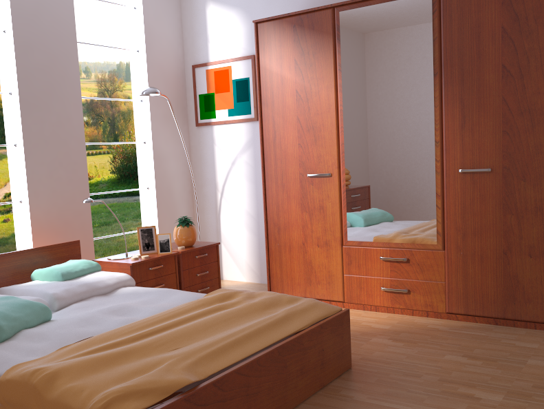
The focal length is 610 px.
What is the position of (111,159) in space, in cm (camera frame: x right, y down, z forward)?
(-177, -49, 666)

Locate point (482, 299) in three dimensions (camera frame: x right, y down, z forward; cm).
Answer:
(124, 56, 362)

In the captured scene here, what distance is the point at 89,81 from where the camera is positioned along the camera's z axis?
6489mm

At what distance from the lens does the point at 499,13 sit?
11.2 feet

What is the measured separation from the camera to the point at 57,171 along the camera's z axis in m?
4.17

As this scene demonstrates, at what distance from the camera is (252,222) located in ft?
16.6

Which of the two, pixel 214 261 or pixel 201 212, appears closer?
pixel 214 261

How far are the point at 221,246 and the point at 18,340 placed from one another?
2752mm

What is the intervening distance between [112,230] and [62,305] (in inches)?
141

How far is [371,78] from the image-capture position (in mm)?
3859

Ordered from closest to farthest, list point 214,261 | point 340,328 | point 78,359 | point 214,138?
point 78,359 → point 340,328 → point 214,261 → point 214,138

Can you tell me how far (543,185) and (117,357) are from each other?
2.44 metres

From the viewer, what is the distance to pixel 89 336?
2.65 metres

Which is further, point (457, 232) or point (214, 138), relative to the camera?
point (214, 138)

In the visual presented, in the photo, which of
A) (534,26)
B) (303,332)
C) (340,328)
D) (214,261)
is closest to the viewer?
(303,332)

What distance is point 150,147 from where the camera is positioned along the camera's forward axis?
4960 mm

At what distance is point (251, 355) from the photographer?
2351 millimetres

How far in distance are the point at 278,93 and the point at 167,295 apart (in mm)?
1661

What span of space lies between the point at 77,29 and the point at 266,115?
313 centimetres

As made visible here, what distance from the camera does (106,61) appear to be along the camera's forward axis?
6.59 metres

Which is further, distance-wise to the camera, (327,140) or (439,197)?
(327,140)

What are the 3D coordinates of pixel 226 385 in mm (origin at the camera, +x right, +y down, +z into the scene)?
(-161, 641, 2142)

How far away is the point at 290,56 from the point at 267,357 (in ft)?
7.93
